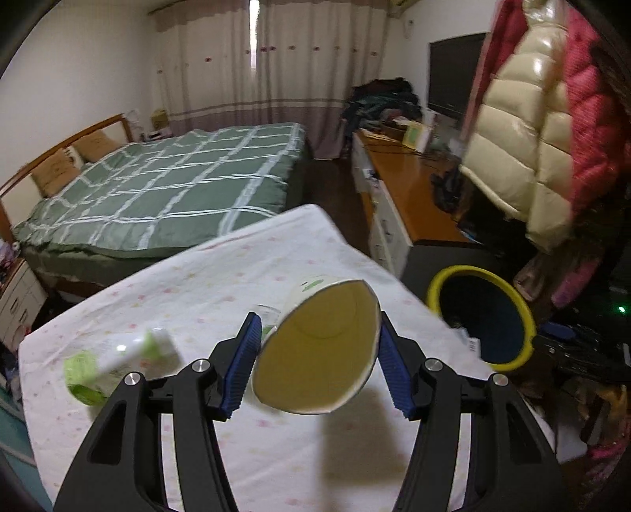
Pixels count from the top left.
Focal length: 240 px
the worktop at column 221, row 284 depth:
12.0 inches
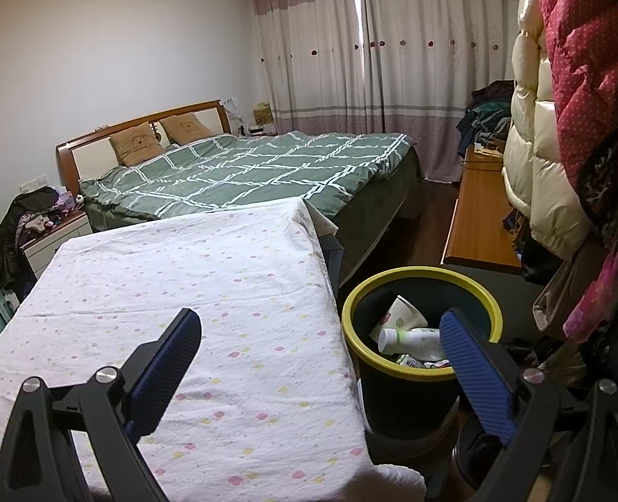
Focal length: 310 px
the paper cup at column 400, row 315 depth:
18.3 inches
